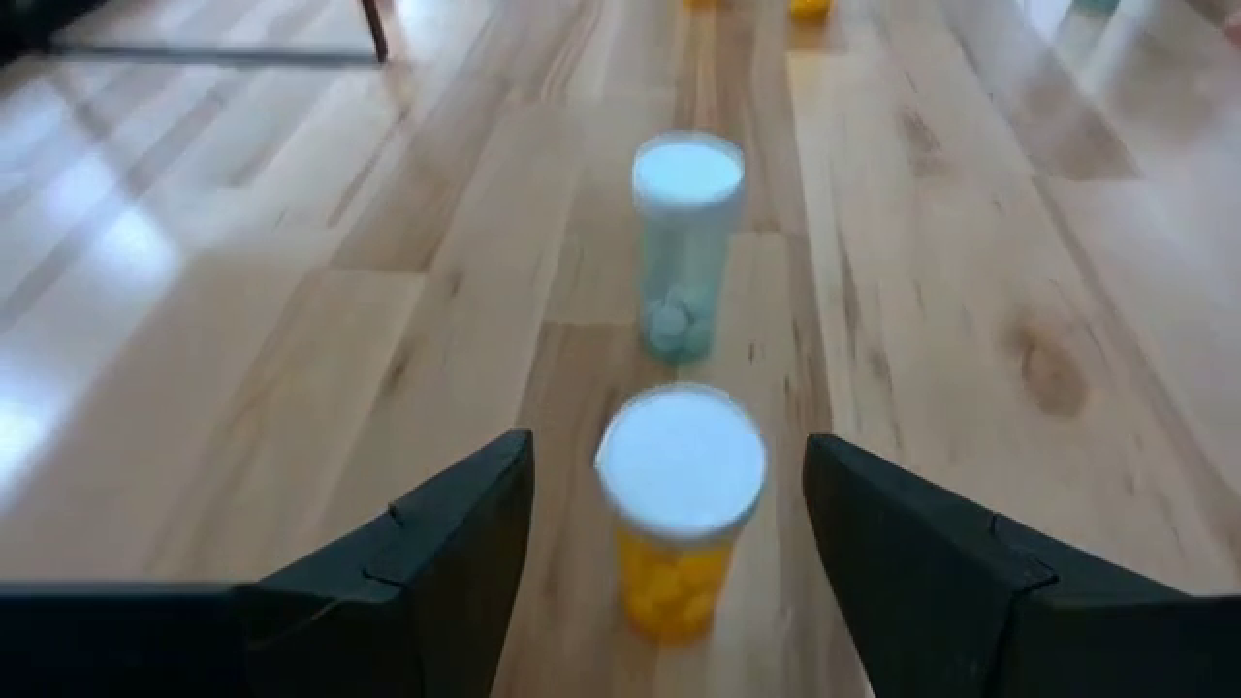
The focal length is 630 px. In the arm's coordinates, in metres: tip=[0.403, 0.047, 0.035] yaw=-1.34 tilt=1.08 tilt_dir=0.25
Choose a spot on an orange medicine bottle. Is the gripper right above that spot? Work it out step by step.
Orange medicine bottle: pixel (675, 508)
Where the gripper would land: (682, 463)
Gap right in the picture ≈ -0.002 m
Gap up in the picture ≈ -0.012 m
Picture right, in the arm's axes = (cos(yaw), sin(yaw)) = (cos(-1.34), sin(-1.34)) = (0.229, -0.973)
Picture up, in the arm's axes = (-sin(yaw), cos(yaw)) = (0.973, 0.229)
Move = gap right × picture right + gap up × picture up = -0.002 × (0.229, -0.973) + (-0.012) × (0.973, 0.229) = (-0.012, -0.001) m
Target = tip + move = (0.403, 0.047) + (-0.012, -0.001) = (0.391, 0.046) m
Distance to move = √((-0.012)² + (-0.001)²) = 0.012 m
Lined up (within 0.02 m)? 0.012 < 0.02, so yes
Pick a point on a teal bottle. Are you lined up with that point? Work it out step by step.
Teal bottle: pixel (683, 247)
Where the gripper would land: (682, 463)
Gap right in the picture ≈ 0.005 m
Gap up in the picture ≈ 0.065 m
Picture right, in the arm's axes = (cos(yaw), sin(yaw)) = (cos(-1.34), sin(-1.34)) = (0.229, -0.973)
Picture up, in the arm's axes = (-sin(yaw), cos(yaw)) = (0.973, 0.229)
Move = gap right × picture right + gap up × picture up = 0.005 × (0.229, -0.973) + 0.065 × (0.973, 0.229) = (0.064, 0.010) m
Target = tip + move = (0.403, 0.047) + (0.064, 0.010) = (0.467, 0.057) m
Distance to move = √(0.064² + 0.010²) = 0.065 m
Lined up (within 0.02 m)? 0.065 ≥ 0.02, so no
